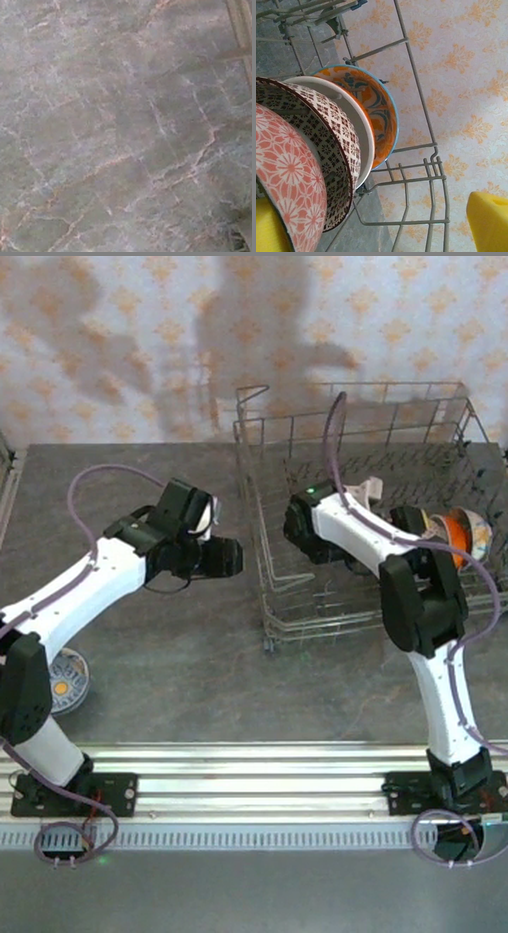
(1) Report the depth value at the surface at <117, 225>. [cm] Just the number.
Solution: 23.4
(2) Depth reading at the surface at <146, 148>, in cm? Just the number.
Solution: 23.6
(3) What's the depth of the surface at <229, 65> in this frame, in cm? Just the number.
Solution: 24.5
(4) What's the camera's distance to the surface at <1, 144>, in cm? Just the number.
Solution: 22.3
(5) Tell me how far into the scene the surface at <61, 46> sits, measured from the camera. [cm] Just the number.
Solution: 22.7
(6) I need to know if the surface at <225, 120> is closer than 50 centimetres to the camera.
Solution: yep
